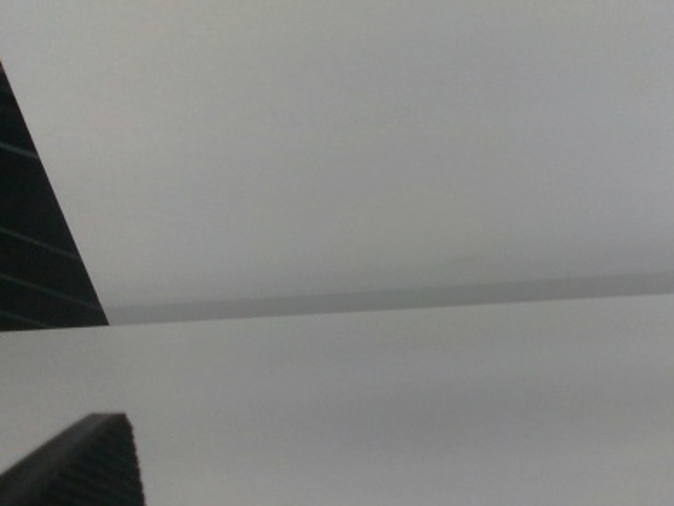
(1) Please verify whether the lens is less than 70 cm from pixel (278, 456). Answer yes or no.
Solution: Yes
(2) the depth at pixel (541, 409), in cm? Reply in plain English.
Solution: In this image, the depth of pixel (541, 409) is roughly 56.4 cm.
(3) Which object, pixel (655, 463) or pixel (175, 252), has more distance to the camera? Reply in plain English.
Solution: Of the two, pixel (655, 463) and pixel (175, 252), the farther is pixel (175, 252).
